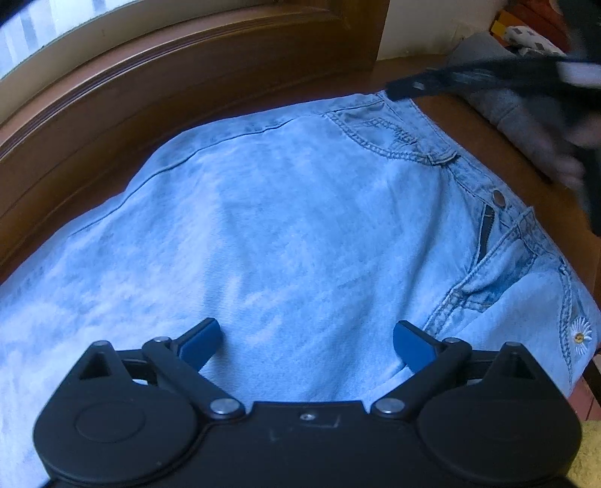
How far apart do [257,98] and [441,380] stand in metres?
0.324

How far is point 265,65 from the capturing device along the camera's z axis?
27.6 centimetres

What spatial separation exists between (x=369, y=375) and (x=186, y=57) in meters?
0.316

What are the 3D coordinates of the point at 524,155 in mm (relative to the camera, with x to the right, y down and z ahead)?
(305, -140, 284)

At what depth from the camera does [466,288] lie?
6.28 inches

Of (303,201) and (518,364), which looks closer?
(518,364)

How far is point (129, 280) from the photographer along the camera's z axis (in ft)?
0.512

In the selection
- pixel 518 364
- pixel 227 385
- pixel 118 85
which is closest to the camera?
pixel 518 364

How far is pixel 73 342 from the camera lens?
0.431 ft

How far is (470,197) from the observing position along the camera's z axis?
0.206m

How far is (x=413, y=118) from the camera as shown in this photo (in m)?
0.259

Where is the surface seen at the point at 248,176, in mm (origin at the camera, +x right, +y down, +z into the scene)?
(-42, -57, 194)

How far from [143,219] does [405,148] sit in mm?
224

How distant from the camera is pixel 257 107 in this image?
0.899ft

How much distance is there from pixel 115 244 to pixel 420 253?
0.213 metres

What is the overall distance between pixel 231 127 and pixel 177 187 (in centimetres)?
7.7

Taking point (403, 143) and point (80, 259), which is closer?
point (80, 259)

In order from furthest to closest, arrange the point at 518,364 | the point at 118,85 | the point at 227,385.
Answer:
the point at 118,85, the point at 227,385, the point at 518,364

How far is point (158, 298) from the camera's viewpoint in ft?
0.498

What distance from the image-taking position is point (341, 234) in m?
0.177

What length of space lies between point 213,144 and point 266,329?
158 millimetres

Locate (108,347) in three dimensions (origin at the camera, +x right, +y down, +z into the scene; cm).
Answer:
(-7.2, 3.3, 7.9)
